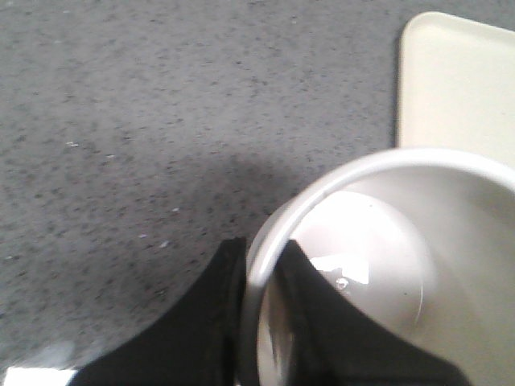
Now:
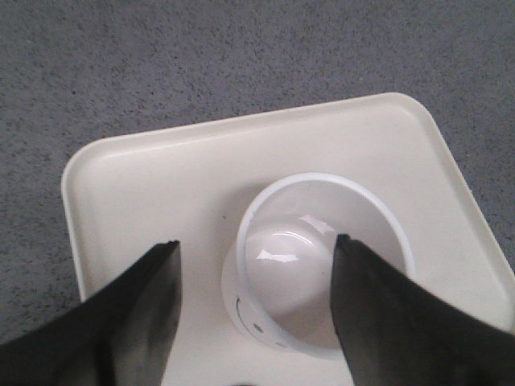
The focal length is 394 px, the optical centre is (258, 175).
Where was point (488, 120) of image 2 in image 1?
out of view
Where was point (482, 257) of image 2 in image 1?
out of view
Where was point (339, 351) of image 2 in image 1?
out of view
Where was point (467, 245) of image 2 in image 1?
out of view
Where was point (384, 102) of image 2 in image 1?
out of view
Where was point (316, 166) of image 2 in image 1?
out of view
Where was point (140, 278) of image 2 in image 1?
on the gripper
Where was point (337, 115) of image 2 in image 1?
out of view
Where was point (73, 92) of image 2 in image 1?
out of view
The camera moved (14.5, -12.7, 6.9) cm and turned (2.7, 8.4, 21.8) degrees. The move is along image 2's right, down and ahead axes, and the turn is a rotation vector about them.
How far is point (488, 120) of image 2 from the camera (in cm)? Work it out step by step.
Match in image 1: out of view, so can't triangulate
Depth by eye: about 38.9 cm
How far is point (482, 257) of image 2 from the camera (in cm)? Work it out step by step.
Match in image 1: out of view, so can't triangulate
Depth by eye: about 32.0 cm
